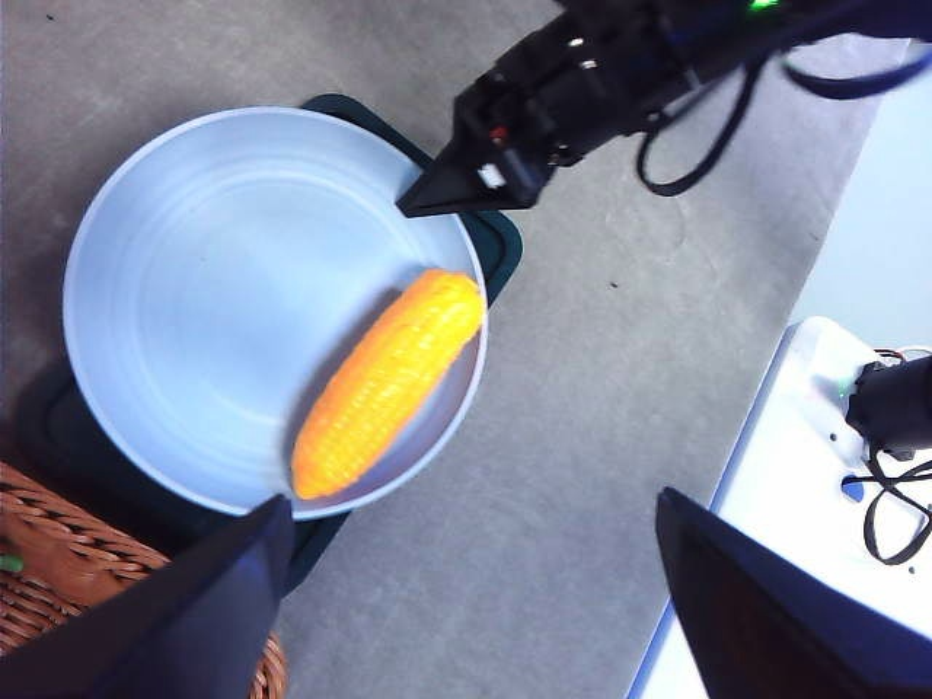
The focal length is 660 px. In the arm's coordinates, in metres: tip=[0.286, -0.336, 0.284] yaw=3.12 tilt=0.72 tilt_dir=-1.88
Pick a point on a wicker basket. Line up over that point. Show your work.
Wicker basket: pixel (95, 559)
Where the gripper would land: (364, 554)
Error right in the picture ≈ -0.115 m
Error up in the picture ≈ -0.004 m
Picture right, in the arm's axes = (cos(yaw), sin(yaw)) = (cos(3.12), sin(3.12)) = (-1.000, 0.022)
Picture up, in the arm's axes = (-sin(yaw), cos(yaw)) = (-0.022, -1.000)
Move = error right × picture right + error up × picture up = -0.115 × (-1.000, 0.022) + (-0.004) × (-0.022, -1.000) = (0.115, 0.001) m
New position = tip + move = (0.286, -0.336) + (0.115, 0.001) = (0.401, -0.335) m
Length of the move = √(0.115² + 0.001²) = 0.115 m
Lined up already (within 0.02 m)? 0.115 ≥ 0.02, so no
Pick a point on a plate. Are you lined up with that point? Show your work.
Plate: pixel (238, 255)
Where the gripper would land: (364, 554)
Error right in the picture ≈ -0.079 m
Error up in the picture ≈ 0.156 m
Picture right, in the arm's axes = (cos(yaw), sin(yaw)) = (cos(3.12), sin(3.12)) = (-1.000, 0.022)
Picture up, in the arm's axes = (-sin(yaw), cos(yaw)) = (-0.022, -1.000)
Move = error right × picture right + error up × picture up = -0.079 × (-1.000, 0.022) + 0.156 × (-0.022, -1.000) = (0.076, -0.158) m
New position = tip + move = (0.286, -0.336) + (0.076, -0.158) = (0.362, -0.494) m
Length of the move = √(0.076² + (-0.158)²) = 0.175 m
Lined up (within 0.02 m)? 0.175 ≥ 0.02, so no
